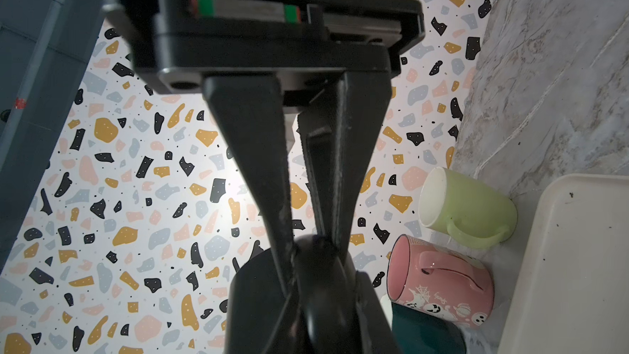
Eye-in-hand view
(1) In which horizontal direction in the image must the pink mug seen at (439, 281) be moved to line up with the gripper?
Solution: Left
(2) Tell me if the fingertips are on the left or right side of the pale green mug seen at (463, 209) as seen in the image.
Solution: Left
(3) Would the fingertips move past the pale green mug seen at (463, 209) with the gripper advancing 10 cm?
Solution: No
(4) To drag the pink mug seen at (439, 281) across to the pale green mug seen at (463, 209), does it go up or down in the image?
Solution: Up
